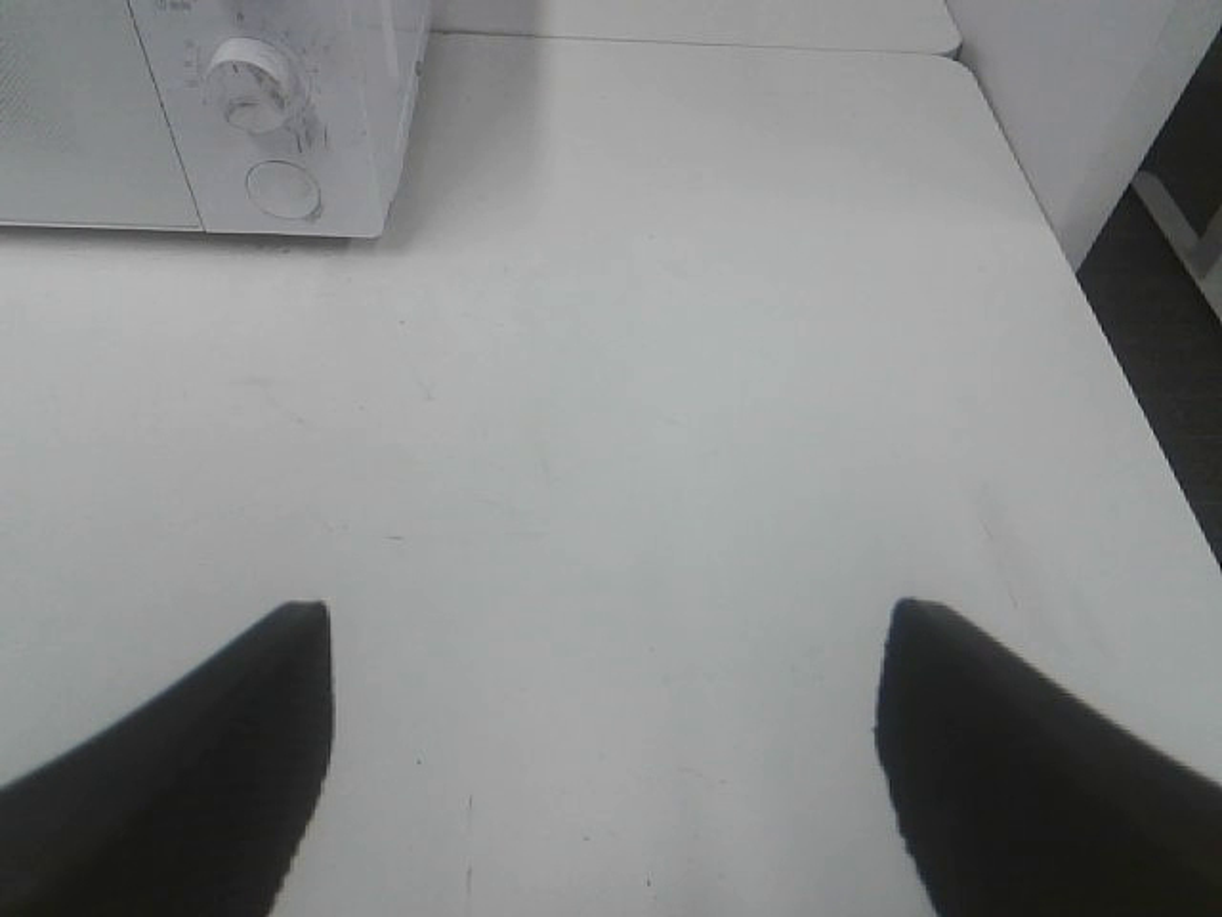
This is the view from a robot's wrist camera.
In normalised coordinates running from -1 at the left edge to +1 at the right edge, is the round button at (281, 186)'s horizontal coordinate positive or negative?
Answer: negative
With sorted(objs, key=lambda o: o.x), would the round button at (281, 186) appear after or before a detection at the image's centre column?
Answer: before
